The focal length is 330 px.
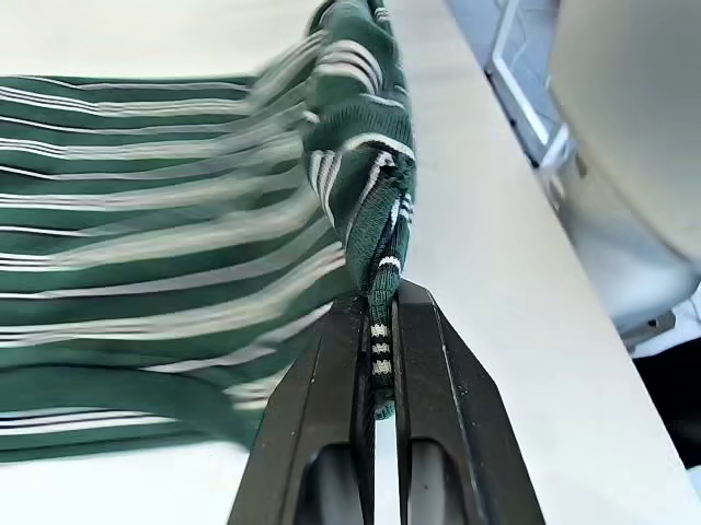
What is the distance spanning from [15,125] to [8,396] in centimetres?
20.1

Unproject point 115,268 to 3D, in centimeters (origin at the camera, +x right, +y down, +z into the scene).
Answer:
(-13.3, -0.5, 18.2)

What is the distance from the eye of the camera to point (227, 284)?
0.179 metres

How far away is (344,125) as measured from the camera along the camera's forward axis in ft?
0.339

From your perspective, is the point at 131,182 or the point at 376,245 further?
the point at 131,182

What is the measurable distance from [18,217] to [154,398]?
0.143 m

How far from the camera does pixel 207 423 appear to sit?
15.2cm

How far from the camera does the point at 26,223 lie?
18.9 cm

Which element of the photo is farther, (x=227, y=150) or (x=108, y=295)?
(x=227, y=150)

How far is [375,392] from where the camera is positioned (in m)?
0.073

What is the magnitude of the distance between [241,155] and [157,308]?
0.120 m

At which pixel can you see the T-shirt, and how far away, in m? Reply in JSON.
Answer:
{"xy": [378, 273], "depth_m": 0.082}

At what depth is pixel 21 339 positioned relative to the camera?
162 mm

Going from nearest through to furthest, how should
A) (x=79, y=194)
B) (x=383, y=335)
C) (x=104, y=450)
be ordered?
(x=383, y=335) < (x=104, y=450) < (x=79, y=194)

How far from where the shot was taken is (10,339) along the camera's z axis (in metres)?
0.162

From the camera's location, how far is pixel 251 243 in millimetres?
195

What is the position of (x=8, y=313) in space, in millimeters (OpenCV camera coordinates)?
(-180, 19, 168)
